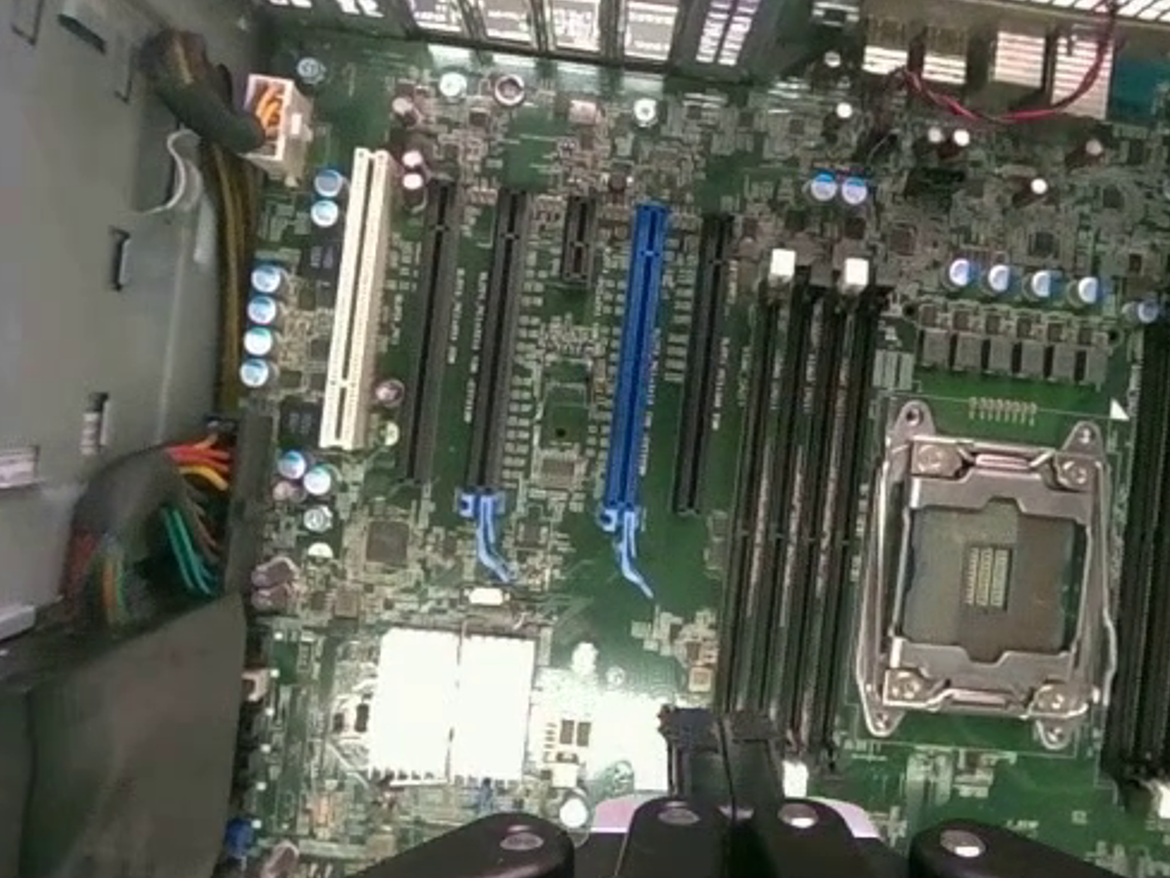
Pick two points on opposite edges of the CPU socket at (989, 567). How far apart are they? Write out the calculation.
Physical size: about 8.3 cm
Edges: (979, 713), (998, 444)
Size in pixels = sqrt((998 - 979)^2 + (713 - 444)^2) = 270 px
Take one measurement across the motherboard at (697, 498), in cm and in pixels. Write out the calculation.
Physical size: about 25.8 cm
Edges: (277, 473), (1125, 524)
Size in pixels = sqrt((1125 - 277)^2 + (524 - 473)^2) = 850 px
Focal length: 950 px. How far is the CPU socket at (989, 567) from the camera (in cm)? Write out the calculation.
Depth = focal length * physical size / size in pixels = 950 * 8.3 / 270 = 29.2 cm
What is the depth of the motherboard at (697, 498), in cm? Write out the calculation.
Depth = focal length * physical size / size in pixels = 950 * 25.8 / 850 = 28.8 cm
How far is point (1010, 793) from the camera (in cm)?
29.2
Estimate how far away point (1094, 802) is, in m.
0.294
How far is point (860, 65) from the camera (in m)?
0.288
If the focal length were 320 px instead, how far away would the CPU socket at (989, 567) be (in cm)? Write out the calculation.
Depth = focal length * physical size / size in pixels = 320 * 8.3 / 270 = 9.8 cm
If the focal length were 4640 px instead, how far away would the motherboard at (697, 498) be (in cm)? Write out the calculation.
Depth = focal length * physical size / size in pixels = 4640 * 25.8 / 850 = 140.8 cm
